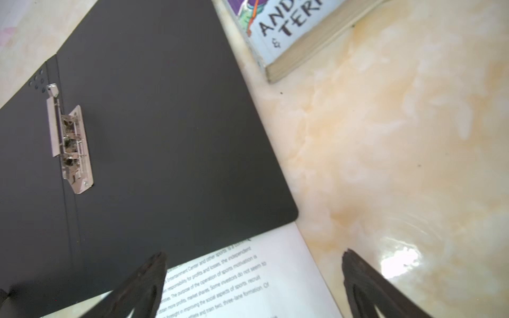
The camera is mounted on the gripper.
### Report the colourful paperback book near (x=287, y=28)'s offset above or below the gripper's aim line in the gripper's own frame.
Move 10.7 centimeters up.

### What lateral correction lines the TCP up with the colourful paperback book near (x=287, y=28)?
Around 2.4 centimeters right.

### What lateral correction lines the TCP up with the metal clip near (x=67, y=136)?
Around 21.8 centimeters left.

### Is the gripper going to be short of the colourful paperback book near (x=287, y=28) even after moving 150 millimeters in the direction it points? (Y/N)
N.

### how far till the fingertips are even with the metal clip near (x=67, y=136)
14.2 centimeters ahead.

